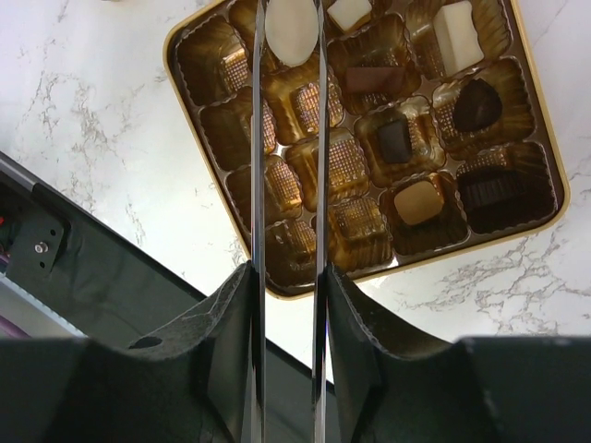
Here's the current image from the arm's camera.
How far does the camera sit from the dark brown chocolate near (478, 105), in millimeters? 201
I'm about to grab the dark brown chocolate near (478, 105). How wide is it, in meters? 0.025
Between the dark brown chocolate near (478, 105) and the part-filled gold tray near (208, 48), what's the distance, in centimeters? 16.8
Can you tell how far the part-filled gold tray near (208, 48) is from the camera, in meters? 0.230
